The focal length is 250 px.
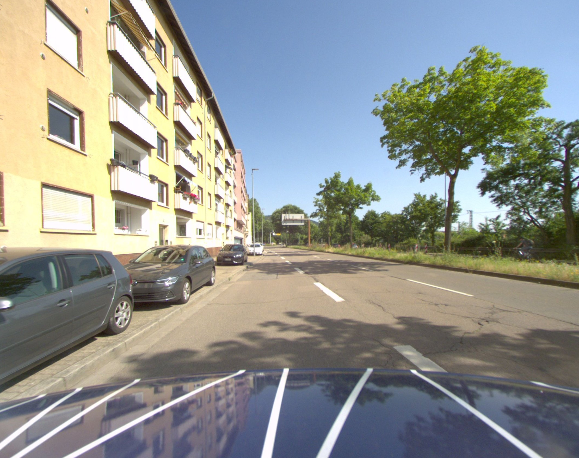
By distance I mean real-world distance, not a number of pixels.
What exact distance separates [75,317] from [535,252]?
933 inches

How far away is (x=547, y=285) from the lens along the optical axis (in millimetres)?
7485

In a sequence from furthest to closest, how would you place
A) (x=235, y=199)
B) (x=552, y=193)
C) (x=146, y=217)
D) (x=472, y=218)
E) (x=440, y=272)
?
(x=472, y=218), (x=235, y=199), (x=552, y=193), (x=146, y=217), (x=440, y=272)

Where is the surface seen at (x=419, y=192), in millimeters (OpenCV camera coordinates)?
(17979, -4910, 34907)

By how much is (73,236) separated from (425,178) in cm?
1877

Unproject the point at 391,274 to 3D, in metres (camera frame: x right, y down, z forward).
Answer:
(4.70, 2.12, 11.38)

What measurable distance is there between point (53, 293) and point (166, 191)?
13048 mm

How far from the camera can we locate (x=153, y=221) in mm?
13057

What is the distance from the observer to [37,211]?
700cm

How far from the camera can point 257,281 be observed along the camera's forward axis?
1075cm

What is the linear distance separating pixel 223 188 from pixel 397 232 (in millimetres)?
34808

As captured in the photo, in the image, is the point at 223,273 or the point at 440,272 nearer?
the point at 440,272

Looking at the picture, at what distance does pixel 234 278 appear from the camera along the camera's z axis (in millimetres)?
11710

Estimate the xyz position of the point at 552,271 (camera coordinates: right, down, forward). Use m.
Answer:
(8.41, 1.38, 7.94)

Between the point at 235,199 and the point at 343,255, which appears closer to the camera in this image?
the point at 343,255

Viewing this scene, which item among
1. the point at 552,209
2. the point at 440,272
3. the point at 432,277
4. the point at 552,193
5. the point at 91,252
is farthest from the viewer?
the point at 552,209

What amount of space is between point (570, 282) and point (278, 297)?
27.8ft

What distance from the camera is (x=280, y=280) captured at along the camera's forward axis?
10836 millimetres

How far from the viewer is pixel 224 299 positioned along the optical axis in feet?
25.4

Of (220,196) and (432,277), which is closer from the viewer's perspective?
(432,277)

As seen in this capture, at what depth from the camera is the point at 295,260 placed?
2229 cm

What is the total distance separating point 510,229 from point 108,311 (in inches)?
1246

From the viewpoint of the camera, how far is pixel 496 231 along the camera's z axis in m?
29.3
